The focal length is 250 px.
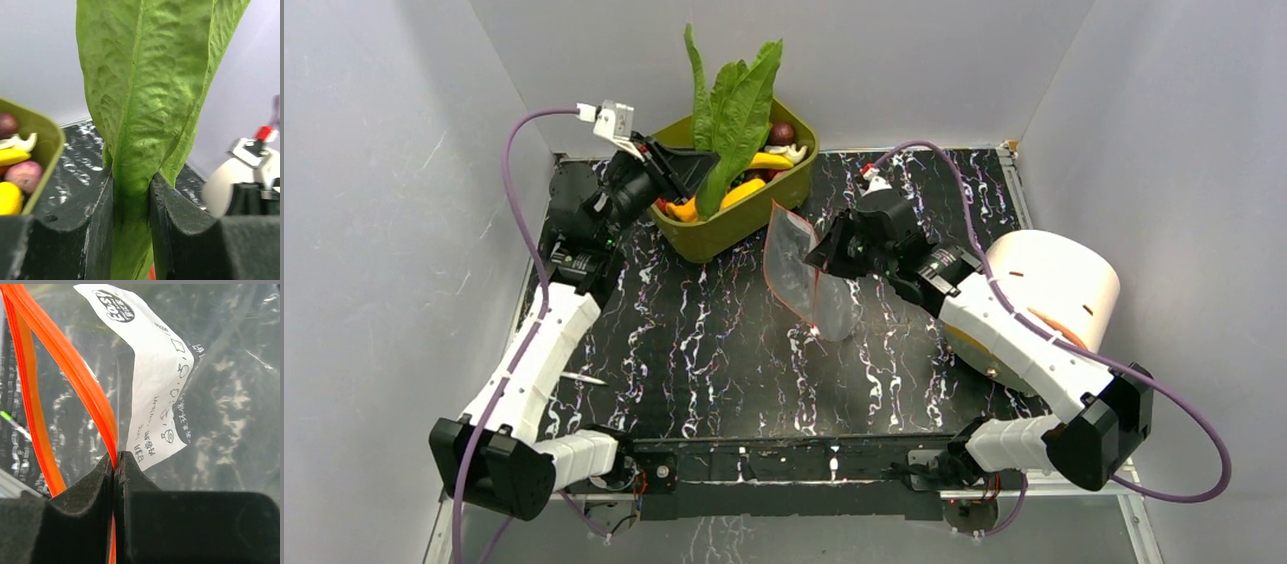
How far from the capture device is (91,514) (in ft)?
0.214

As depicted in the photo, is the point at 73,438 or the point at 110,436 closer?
the point at 110,436

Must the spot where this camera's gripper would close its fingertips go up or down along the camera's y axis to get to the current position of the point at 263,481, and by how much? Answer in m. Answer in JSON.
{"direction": "down", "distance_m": 0.055}

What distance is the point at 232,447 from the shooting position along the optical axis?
1.124 ft

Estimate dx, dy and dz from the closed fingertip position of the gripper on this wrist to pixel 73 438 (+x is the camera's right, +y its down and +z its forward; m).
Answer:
(-0.120, 0.010, 0.358)

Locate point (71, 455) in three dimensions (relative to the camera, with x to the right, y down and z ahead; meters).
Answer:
(-0.141, 0.064, 0.512)

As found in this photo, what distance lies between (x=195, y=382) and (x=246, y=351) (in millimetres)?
76

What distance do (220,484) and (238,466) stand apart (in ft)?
0.116

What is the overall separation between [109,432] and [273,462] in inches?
10.48

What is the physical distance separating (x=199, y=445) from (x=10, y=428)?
492 mm

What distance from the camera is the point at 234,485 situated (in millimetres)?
342

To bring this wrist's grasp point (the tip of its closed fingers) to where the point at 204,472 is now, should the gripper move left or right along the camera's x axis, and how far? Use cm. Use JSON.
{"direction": "right", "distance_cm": 10.6}

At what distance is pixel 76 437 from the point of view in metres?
0.503

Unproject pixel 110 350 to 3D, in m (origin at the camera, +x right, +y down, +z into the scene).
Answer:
(-0.054, -0.130, 0.450)

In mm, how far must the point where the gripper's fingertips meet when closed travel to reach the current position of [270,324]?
279

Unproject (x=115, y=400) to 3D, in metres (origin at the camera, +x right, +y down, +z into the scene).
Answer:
(-0.044, -0.042, 0.448)

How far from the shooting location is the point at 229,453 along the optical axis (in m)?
0.345

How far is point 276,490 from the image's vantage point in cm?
31.6

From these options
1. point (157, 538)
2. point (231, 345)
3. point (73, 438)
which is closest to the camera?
point (157, 538)

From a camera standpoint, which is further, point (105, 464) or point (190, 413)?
point (190, 413)

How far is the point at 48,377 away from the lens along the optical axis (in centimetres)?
54.5

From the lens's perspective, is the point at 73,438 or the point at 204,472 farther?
the point at 73,438

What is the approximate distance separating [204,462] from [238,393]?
105 mm

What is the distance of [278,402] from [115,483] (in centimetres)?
26.8

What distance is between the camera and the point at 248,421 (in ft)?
1.086

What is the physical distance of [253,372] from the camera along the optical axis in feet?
1.072

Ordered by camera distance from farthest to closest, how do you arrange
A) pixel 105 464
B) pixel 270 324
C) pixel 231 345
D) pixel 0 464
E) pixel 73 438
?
pixel 0 464
pixel 73 438
pixel 231 345
pixel 270 324
pixel 105 464
